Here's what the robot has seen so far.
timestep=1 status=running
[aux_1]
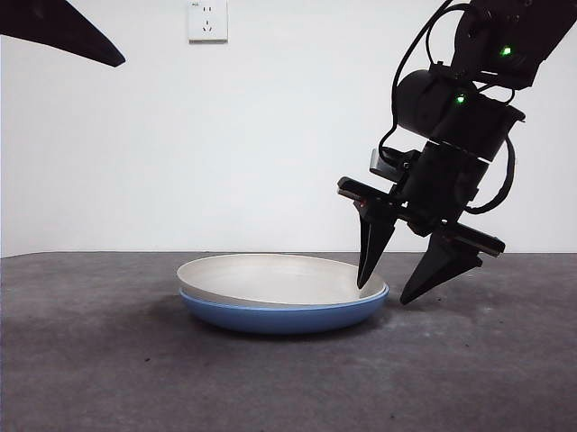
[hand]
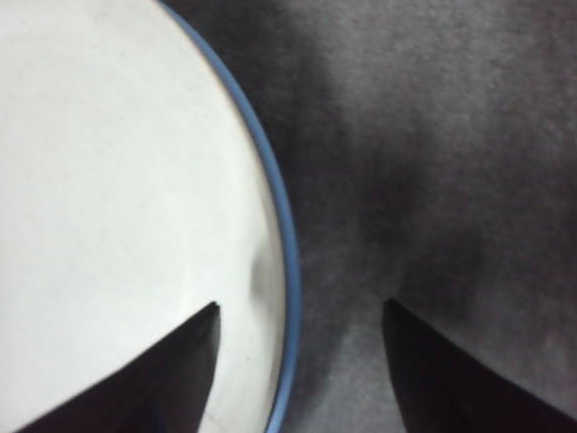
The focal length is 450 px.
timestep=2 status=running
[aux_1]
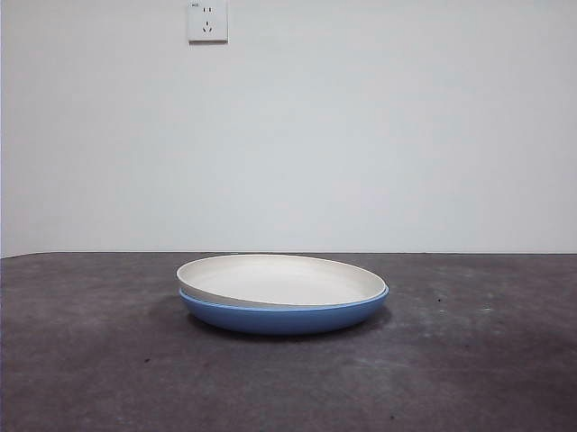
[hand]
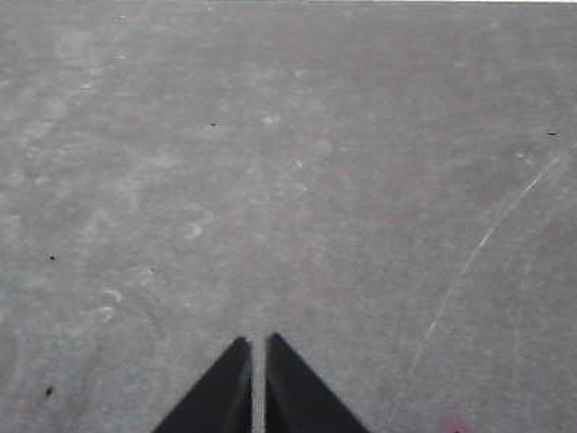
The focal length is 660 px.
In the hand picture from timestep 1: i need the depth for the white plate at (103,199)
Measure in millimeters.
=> ~154 mm
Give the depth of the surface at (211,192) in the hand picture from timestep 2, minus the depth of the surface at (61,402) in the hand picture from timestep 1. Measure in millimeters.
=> 222 mm
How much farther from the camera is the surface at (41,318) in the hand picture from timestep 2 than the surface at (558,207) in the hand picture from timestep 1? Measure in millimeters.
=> 184 mm
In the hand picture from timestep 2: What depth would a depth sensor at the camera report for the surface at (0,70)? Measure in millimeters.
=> ~531 mm
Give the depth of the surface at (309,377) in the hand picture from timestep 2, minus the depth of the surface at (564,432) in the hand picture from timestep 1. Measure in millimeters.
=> 38 mm
